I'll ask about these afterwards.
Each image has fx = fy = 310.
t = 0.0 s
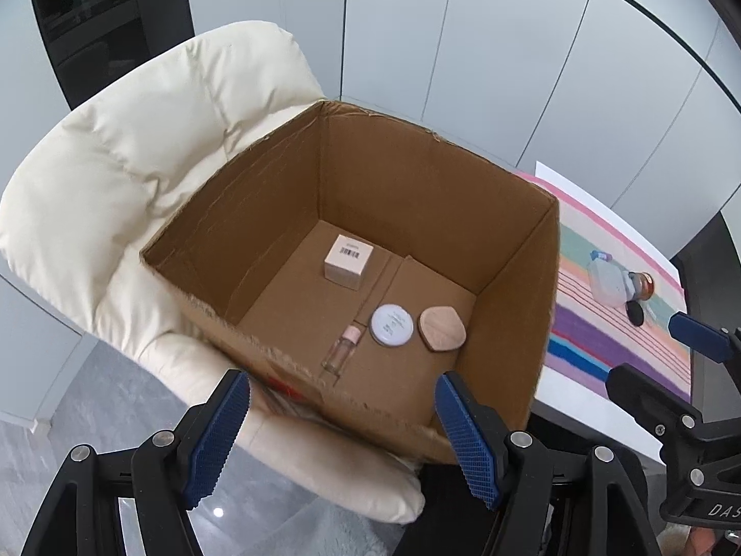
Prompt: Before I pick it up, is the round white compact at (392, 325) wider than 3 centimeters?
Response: Yes

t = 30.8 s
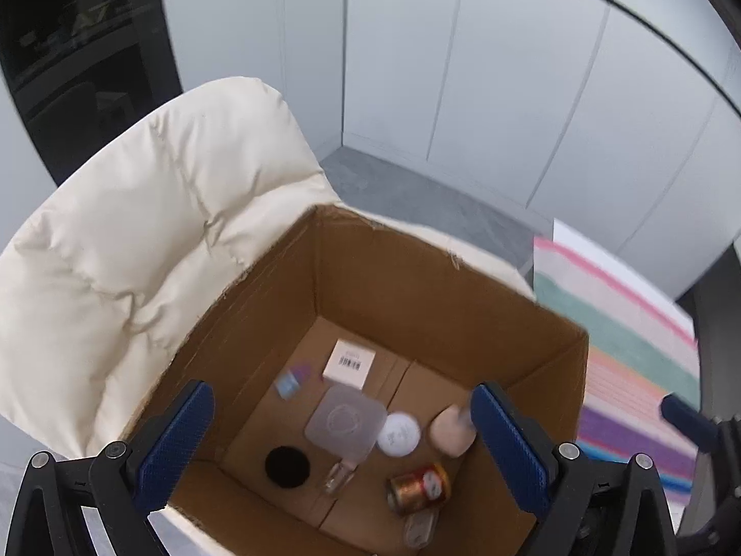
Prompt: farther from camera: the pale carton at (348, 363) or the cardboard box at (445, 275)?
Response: The pale carton is further.

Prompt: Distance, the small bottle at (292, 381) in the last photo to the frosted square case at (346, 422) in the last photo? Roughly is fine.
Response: ~10 centimeters

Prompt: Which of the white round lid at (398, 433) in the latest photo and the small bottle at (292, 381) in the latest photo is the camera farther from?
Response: The small bottle is further away.

